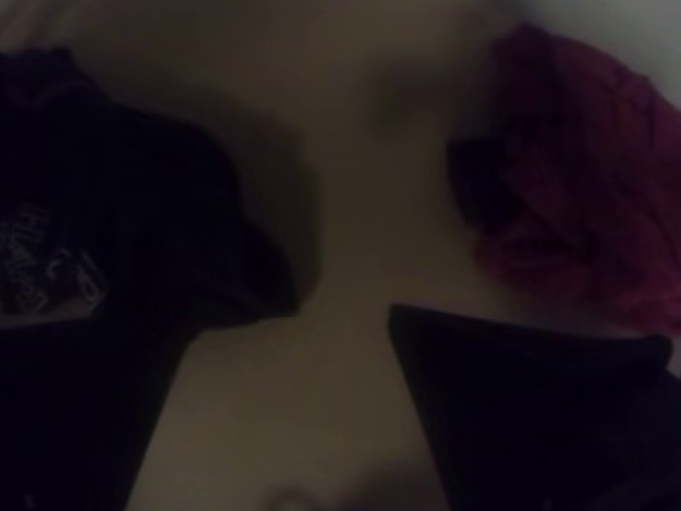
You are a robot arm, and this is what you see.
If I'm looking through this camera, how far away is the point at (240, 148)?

11.3 inches

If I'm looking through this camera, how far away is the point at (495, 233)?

9.6 inches

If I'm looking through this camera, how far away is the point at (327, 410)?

9.1 inches

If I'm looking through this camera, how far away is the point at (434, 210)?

10.8 inches

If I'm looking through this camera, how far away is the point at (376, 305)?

10.0 inches

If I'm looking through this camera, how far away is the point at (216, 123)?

11.6 inches

